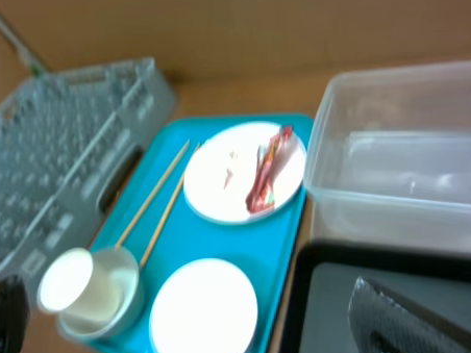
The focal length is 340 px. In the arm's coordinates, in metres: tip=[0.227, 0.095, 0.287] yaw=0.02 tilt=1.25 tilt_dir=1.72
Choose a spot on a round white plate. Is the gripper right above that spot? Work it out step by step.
Round white plate: at (203, 320)
Spot straight below the gripper: below the picture
Offset right in the picture ≈ -0.094 m
Offset up in the picture ≈ 0.115 m
Picture right, in the arm's axes = (cos(yaw), sin(yaw)) = (cos(0.02), sin(0.02)) = (1.000, 0.020)
Picture up, in the arm's axes = (-sin(yaw), cos(yaw)) = (-0.020, 1.000)
Move = offset right · picture right + offset up · picture up = -0.094 · (1.000, 0.020) + 0.115 · (-0.020, 1.000) = (-0.096, 0.113) m
Target = tip + move = (0.227, 0.095) + (-0.096, 0.113) = (0.131, 0.208) m
Distance to move = √((-0.096)² + 0.113²) = 0.148 m
Lined up (within 0.02 m)? 0.148 ≥ 0.02, so no
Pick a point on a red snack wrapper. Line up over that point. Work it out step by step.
Red snack wrapper: at (261, 195)
Spot straight below the gripper: below the picture
Offset right in the picture ≈ -0.003 m
Offset up in the picture ≈ 0.272 m
Picture right, in the arm's axes = (cos(yaw), sin(yaw)) = (cos(0.02), sin(0.02)) = (1.000, 0.020)
Picture up, in the arm's axes = (-sin(yaw), cos(yaw)) = (-0.020, 1.000)
Move = offset right · picture right + offset up · picture up = -0.003 · (1.000, 0.020) + 0.272 · (-0.020, 1.000) = (-0.008, 0.272) m
Target = tip + move = (0.227, 0.095) + (-0.008, 0.272) = (0.219, 0.367) m
Distance to move = √((-0.008)² + 0.272²) = 0.272 m
Lined up already (within 0.02 m)? 0.272 ≥ 0.02, so no
